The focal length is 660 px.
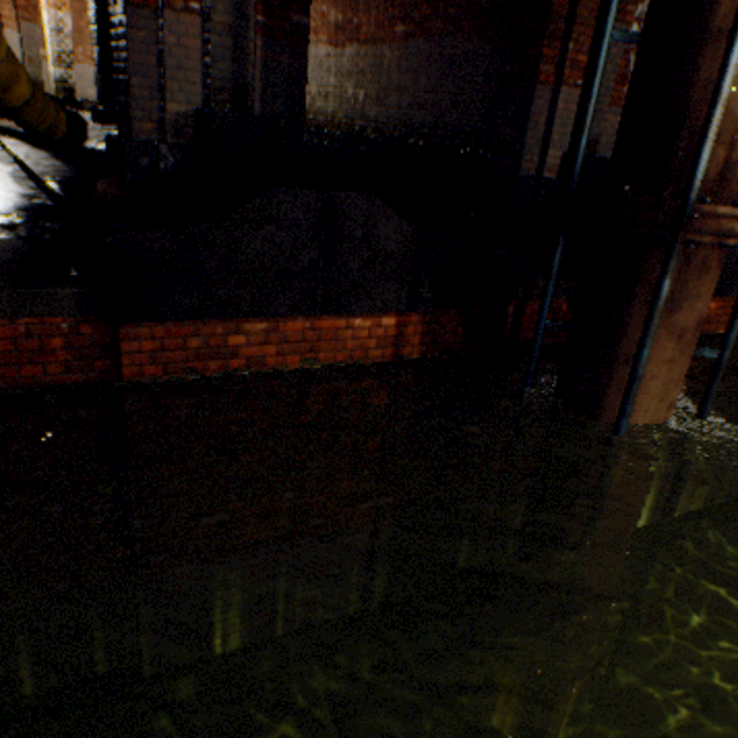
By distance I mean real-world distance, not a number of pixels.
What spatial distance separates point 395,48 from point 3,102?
8192 millimetres

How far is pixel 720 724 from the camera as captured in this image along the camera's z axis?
736cm

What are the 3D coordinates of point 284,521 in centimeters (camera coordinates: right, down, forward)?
(-83, 154, 638)

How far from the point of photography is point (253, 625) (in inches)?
261

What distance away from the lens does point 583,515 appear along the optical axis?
226 inches

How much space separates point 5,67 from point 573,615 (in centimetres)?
701

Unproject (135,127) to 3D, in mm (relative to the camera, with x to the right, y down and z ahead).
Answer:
(-2242, -2253, 6835)

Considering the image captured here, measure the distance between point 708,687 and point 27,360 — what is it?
27.6 feet

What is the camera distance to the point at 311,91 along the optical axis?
15926 mm

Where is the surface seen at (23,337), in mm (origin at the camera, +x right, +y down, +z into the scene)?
(-2484, -179, 4909)

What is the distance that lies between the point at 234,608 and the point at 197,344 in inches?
111

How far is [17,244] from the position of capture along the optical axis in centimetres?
528

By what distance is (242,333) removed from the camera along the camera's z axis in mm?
5538

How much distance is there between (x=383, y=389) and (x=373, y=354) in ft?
1.32

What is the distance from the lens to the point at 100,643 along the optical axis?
19.7 ft

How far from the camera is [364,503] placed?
22.4 ft

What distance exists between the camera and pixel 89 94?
2468 cm

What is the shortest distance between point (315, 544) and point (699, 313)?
4.13 meters
